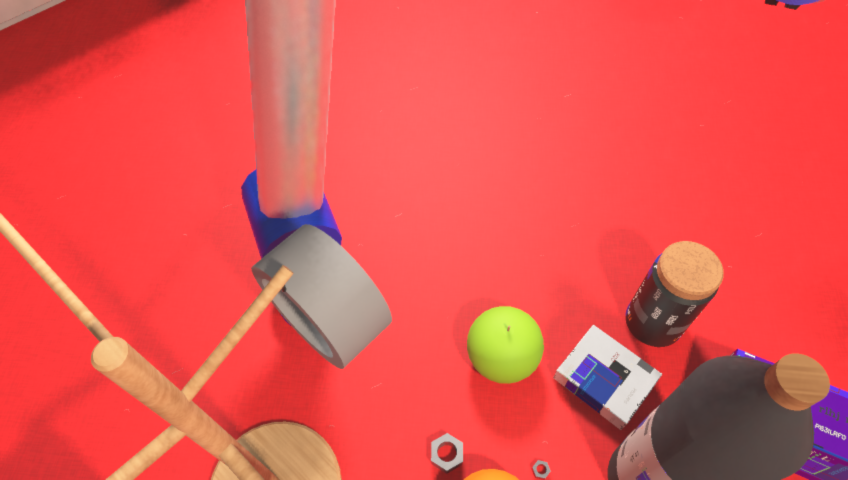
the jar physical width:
6 cm
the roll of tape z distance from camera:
41 cm
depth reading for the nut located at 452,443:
64 cm
